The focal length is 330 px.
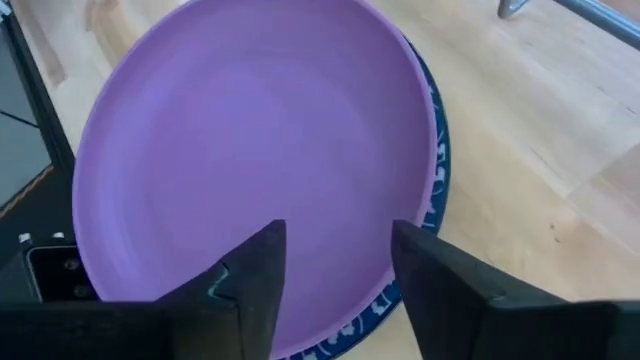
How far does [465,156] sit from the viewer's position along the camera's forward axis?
0.17 m

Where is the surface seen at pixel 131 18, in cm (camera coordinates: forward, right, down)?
(27.6, -16.0, -13.7)

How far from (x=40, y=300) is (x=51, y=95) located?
0.20 metres

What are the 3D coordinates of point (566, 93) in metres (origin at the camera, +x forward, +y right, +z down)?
(0.162, 0.124, -0.043)

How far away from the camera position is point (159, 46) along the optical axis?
0.635ft

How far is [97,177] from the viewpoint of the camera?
189 mm

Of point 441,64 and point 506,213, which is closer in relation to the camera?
point 506,213

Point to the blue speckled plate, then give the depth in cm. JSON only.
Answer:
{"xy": [442, 150], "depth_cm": 13.8}

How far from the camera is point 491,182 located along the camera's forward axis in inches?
6.42

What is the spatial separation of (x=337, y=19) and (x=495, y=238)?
0.13m

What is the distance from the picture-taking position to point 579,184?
5.96 inches

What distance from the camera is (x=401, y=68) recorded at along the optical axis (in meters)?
0.15

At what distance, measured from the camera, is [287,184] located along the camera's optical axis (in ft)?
0.59

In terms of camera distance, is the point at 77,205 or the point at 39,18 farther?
the point at 39,18

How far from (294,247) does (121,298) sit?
93 millimetres

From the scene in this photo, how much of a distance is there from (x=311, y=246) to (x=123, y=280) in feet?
0.34

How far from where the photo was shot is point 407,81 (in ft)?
0.49

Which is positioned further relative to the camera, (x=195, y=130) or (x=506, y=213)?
(x=195, y=130)
